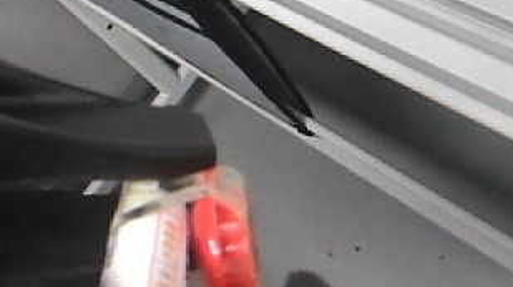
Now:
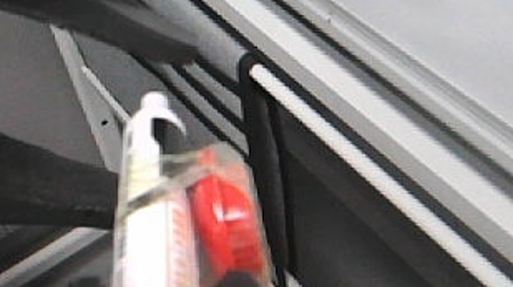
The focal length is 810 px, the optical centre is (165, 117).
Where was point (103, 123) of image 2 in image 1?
[108, 28]
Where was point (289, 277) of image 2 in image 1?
[308, 120]
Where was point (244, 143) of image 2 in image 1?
[192, 20]
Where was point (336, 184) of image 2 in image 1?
[280, 33]
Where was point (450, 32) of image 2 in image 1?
out of view
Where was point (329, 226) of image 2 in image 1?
[302, 69]
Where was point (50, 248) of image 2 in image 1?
hidden
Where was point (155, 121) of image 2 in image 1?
moved
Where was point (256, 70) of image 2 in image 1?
out of view
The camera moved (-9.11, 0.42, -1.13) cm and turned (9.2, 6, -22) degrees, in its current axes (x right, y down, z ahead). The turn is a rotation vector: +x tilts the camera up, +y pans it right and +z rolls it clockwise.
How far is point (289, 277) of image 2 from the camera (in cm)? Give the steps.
Match in image 1: (308, 120)
Lens distortion: small
With the camera's turn undone = (308, 120) rotated by (-9.2, -6, 22) degrees = (189, 285)
Disparity in x = 189 - 289 = -100 px
Pixels from centre = 189 - 165 = 24 px
Depth = (focal length * move right - pixels from centre * move ahead) / disparity = (810 * (-9.11) - 24 * (-1.13)) / (-100) = (-7379.1 - (-27.12)) / (-100) = -7351.98 / (-100) = 73.5 cm
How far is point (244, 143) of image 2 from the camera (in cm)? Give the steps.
Match in image 1: (192, 20)
Lens distortion: small
With the camera's turn undone = (192, 20) rotated by (-9.2, -6, 22) degrees = (119, 148)
Disparity in x = 119 - 244 = -125 px
Pixels from centre = 119 - 165 = -46 px
Depth = (focal length * move right - pixels from centre * move ahead) / disparity = (810 * (-9.11) - (-46) * (-1.13)) / (-125) = (-7379.1 - 51.98) / (-125) = -7431.08 / (-125) = 59.4 cm
